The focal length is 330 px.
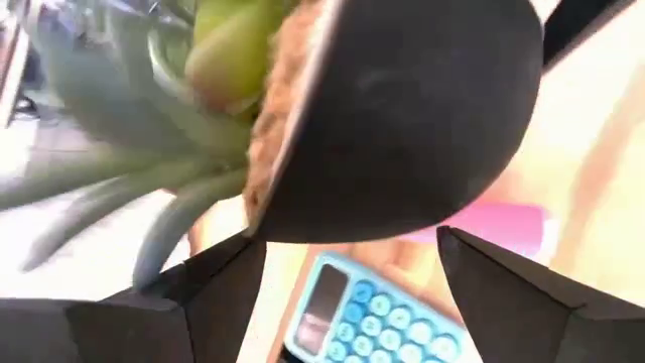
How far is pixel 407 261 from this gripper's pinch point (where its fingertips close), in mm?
222

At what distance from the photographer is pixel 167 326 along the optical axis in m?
0.053

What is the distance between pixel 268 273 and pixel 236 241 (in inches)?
13.53

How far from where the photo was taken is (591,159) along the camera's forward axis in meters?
0.243

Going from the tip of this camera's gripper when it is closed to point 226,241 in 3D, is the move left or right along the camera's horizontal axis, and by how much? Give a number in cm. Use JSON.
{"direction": "left", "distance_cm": 3.7}

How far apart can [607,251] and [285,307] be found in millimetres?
311

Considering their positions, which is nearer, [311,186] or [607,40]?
[311,186]

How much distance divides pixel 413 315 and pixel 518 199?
5.40 inches

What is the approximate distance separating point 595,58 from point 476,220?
169 mm

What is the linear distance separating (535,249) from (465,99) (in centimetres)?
15.7

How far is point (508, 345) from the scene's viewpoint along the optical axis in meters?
0.073

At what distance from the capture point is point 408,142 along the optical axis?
75 millimetres

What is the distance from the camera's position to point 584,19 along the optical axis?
83 mm

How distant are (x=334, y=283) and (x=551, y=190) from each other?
222mm

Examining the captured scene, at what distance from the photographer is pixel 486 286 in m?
0.081

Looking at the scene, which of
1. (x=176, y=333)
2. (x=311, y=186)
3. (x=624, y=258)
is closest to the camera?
(x=176, y=333)

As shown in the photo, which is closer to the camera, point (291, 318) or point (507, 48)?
point (507, 48)

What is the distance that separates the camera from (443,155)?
80mm

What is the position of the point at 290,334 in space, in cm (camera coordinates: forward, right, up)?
(37.6, -4.0, -17.3)

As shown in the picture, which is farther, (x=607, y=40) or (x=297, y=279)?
(x=297, y=279)

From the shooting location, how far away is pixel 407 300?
0.305 metres

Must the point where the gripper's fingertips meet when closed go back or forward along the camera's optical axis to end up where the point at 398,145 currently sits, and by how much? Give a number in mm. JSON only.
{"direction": "back", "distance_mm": 34}

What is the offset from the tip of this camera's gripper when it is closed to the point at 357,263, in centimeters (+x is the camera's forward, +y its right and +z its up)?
(23.5, 2.3, -6.4)

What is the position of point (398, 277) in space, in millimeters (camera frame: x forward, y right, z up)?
(316, 71, -90)

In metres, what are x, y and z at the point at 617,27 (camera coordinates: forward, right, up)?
(0.246, 0.222, 0.120)

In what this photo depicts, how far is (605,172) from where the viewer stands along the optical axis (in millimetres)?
237

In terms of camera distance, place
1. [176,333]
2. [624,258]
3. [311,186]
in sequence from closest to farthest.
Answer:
[176,333], [311,186], [624,258]
